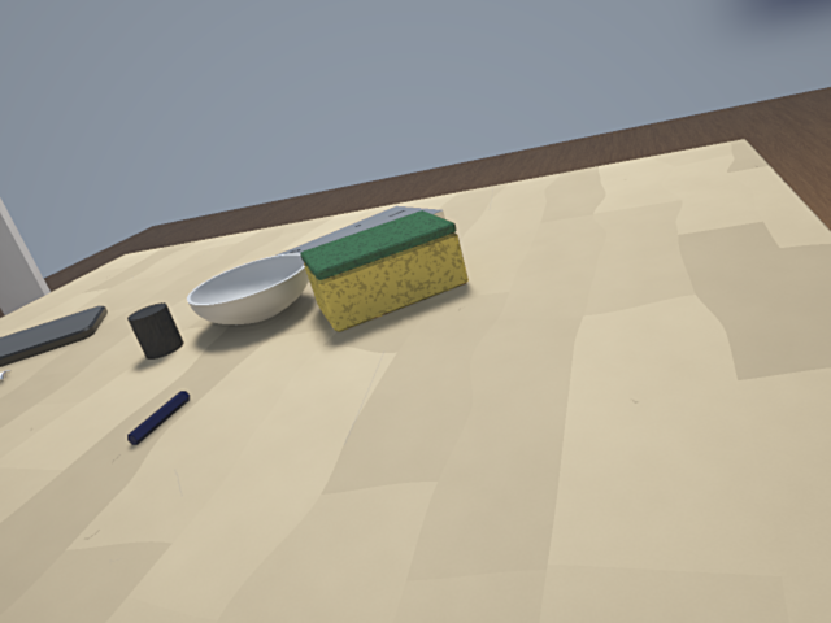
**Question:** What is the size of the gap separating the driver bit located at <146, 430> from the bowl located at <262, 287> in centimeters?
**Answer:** 7cm

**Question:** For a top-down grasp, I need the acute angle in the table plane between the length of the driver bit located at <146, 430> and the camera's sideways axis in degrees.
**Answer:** 69°

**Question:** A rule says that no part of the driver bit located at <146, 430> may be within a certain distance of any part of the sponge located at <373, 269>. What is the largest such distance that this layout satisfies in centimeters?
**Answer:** 9cm

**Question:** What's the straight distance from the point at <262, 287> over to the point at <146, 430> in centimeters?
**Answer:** 17cm

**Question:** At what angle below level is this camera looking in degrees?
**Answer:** 22°

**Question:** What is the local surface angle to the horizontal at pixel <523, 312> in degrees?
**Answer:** 0°

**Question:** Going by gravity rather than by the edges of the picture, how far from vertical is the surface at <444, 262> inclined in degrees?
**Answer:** 0°

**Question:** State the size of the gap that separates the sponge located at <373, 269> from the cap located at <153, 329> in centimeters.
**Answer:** 10cm

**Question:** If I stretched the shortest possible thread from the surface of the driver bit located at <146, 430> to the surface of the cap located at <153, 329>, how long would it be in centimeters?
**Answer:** 8cm

